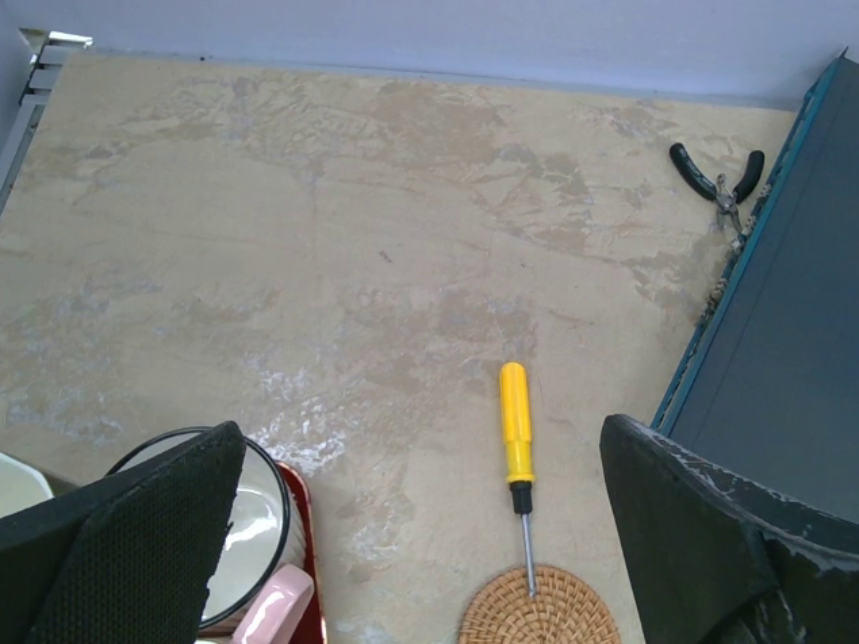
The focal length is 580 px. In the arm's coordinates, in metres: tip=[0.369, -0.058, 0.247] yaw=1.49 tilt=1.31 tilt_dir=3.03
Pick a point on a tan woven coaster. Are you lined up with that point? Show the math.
Tan woven coaster: pixel (560, 621)
Going straight down, the gripper lands at: (406, 546)
Offset right in the picture ≈ 0.093 m
Offset up in the picture ≈ -0.042 m
Picture right, in the arm's axes = (cos(yaw), sin(yaw)) = (cos(1.49), sin(1.49)) = (0.081, 0.997)
Picture up, in the arm's axes = (-sin(yaw), cos(yaw)) = (-0.997, 0.081)
Move = offset right × picture right + offset up × picture up = 0.093 × (0.081, 0.997) + (-0.042) × (-0.997, 0.081) = (0.049, 0.089) m
New position = tip + move = (0.369, -0.058) + (0.049, 0.089) = (0.418, 0.031) m
Length of the move = √(0.049² + 0.089²) = 0.102 m
Lined up (within 0.02 m)? 0.102 ≥ 0.02, so no
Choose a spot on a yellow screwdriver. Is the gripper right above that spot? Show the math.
Yellow screwdriver: pixel (513, 375)
Going straight down, the gripper lands at: (406, 546)
Offset right in the picture ≈ 0.068 m
Offset up in the picture ≈ 0.108 m
Picture right, in the arm's axes = (cos(yaw), sin(yaw)) = (cos(1.49), sin(1.49)) = (0.081, 0.997)
Picture up, in the arm's axes = (-sin(yaw), cos(yaw)) = (-0.997, 0.081)
Move = offset right × picture right + offset up × picture up = 0.068 × (0.081, 0.997) + 0.108 × (-0.997, 0.081) = (-0.102, 0.077) m
New position = tip + move = (0.369, -0.058) + (-0.102, 0.077) = (0.267, 0.019) m
Length of the move = √((-0.102)² + 0.077²) = 0.128 m
Lined up (within 0.02 m)? 0.128 ≥ 0.02, so no
